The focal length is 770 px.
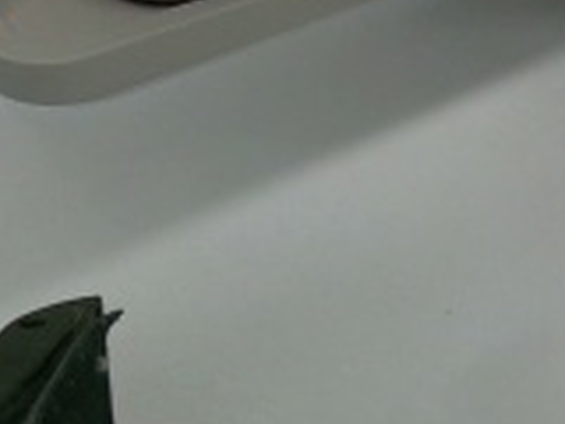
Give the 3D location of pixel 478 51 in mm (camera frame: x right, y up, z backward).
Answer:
(55, 44, -216)

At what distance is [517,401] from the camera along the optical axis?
13.7cm

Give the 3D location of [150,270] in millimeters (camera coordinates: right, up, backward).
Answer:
(-27, -12, -159)

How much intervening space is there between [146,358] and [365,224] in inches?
2.22

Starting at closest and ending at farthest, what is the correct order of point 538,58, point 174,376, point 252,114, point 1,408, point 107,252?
1. point 1,408
2. point 174,376
3. point 107,252
4. point 252,114
5. point 538,58

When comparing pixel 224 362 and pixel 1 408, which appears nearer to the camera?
pixel 1 408

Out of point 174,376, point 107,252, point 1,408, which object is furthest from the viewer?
point 107,252

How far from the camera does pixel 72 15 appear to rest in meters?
0.208

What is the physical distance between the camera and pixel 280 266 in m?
0.160

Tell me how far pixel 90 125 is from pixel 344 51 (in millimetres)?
72

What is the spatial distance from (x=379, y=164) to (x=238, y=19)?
5.9 cm

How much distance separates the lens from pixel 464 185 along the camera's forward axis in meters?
0.178

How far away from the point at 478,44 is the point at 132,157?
103 mm

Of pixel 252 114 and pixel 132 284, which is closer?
pixel 132 284

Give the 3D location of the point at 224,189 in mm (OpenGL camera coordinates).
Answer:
(-13, 5, -176)

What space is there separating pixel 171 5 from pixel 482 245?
0.345ft

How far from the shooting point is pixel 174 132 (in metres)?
0.190

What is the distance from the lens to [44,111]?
0.195 meters

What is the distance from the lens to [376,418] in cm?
13.4

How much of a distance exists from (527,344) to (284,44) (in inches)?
4.39

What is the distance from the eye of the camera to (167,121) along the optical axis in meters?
0.193

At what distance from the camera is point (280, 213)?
0.171 metres

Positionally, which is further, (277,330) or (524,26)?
(524,26)
